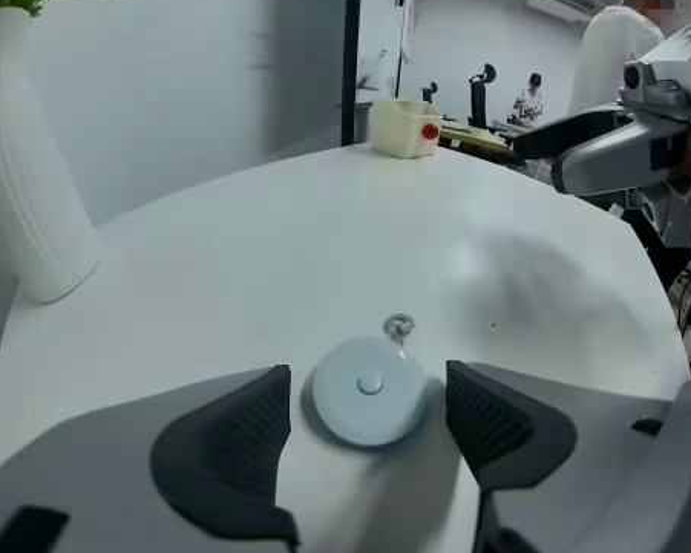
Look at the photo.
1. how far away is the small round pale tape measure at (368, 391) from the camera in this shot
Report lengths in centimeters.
8.9 cm
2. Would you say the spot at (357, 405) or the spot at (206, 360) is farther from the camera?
the spot at (206, 360)
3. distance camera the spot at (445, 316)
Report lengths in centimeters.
14.2 cm
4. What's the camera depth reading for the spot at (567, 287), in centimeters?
15.5 cm
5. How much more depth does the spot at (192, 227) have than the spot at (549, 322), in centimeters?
8.4 cm
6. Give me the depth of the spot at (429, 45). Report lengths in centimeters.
257.3 cm
